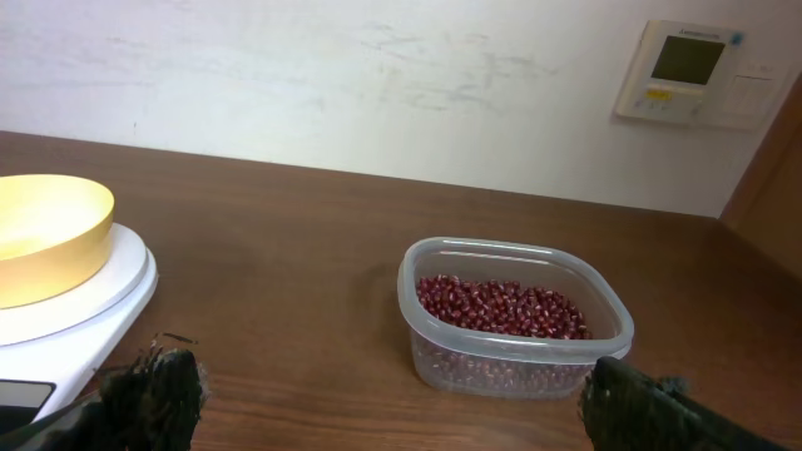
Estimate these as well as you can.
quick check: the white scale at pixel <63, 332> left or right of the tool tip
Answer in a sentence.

Relative to the gripper, the white scale at pixel <63, 332> is on the left.

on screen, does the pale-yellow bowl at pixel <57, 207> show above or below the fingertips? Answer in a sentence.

The pale-yellow bowl at pixel <57, 207> appears above the fingertips in the image.

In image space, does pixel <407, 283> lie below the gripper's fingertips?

No.

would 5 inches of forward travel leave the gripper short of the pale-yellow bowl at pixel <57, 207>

Yes.

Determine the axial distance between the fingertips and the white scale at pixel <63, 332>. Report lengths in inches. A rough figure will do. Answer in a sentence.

Only counting the approach direction, the white scale at pixel <63, 332> is forward of the fingertip plane by 5 inches.

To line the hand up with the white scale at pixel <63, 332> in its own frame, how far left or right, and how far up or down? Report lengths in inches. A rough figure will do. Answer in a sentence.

The sideways and vertical offset from the gripper's axis to the white scale at pixel <63, 332> is 9 inches left and 4 inches down.

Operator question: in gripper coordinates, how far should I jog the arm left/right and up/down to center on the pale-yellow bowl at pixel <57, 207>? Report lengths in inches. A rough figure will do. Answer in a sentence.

To line the gripper up with the pale-yellow bowl at pixel <57, 207> in its own frame, it should move 11 inches left and 2 inches down.

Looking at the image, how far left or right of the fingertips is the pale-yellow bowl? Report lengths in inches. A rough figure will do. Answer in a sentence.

The left-right offset of the pale-yellow bowl with respect to the end effector is 11 inches left.

